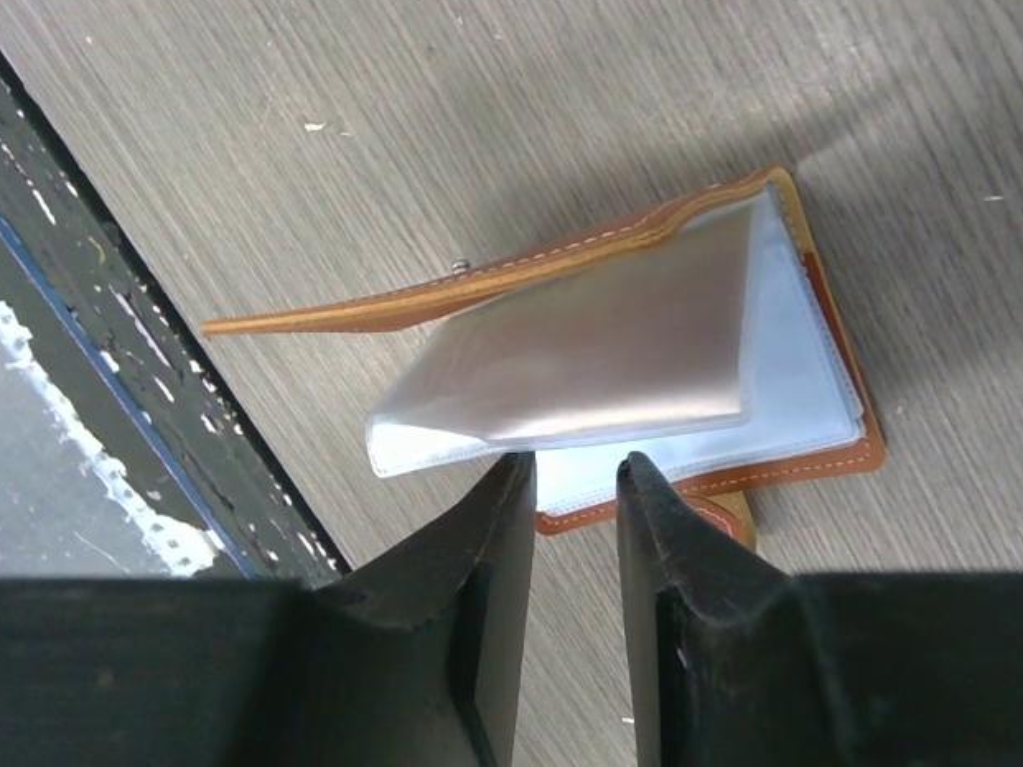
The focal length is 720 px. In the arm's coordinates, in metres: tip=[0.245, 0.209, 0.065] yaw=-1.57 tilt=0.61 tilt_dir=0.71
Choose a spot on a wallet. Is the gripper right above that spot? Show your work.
Wallet: at (626, 376)
Going straight down, the gripper lands at: (660, 368)
Gap right in the image ≈ 0.011 m (as if seen from straight overhead; perspective puts the point's pixel left of the landing spot)
Gap up in the image ≈ 0.022 m
Image right, in the arm's axes = (cos(yaw), sin(yaw)) = (cos(-1.57), sin(-1.57)) = (0.001, -1.000)
Image up, in the arm's axes = (-sin(yaw), cos(yaw)) = (1.000, 0.001)
Move = gap right × image right + gap up × image up = 0.011 × (0.001, -1.000) + 0.022 × (1.000, 0.001) = (0.022, -0.011) m
Goal = tip + move = (0.245, 0.209) + (0.022, -0.011) = (0.267, 0.198) m
Distance to move = √(0.022² + (-0.011)²) = 0.025 m
Lined up (within 0.02 m)? 0.025 ≥ 0.02, so no
